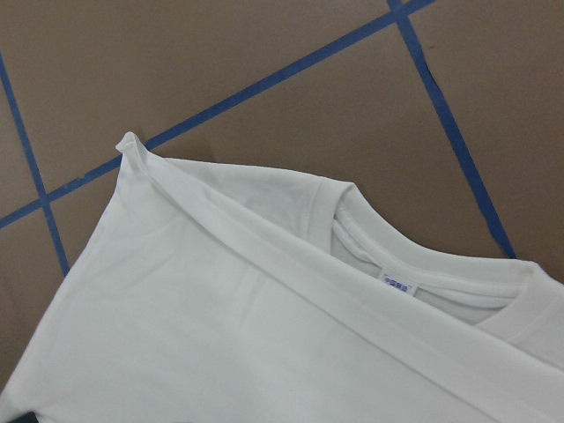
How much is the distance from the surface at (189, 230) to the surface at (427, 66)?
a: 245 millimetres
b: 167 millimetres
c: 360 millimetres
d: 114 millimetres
a
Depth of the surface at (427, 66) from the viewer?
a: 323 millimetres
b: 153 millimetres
a
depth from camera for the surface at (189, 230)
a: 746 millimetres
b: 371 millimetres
b
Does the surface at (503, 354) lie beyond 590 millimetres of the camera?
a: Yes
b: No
b
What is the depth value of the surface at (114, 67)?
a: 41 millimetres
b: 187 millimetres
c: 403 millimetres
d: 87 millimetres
c
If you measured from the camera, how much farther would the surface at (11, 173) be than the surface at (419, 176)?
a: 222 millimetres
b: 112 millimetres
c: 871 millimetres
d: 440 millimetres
b
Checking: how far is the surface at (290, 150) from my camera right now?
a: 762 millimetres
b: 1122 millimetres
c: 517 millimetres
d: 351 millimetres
d
